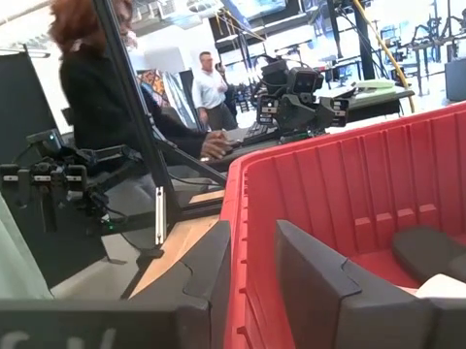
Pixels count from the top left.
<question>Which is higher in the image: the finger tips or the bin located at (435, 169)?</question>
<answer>the bin located at (435, 169)</answer>
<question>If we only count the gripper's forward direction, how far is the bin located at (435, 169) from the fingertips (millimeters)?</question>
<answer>320</answer>
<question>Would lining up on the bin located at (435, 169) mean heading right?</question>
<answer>yes</answer>
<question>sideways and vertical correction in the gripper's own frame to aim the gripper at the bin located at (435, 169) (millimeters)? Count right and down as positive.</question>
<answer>[284, 89]</answer>
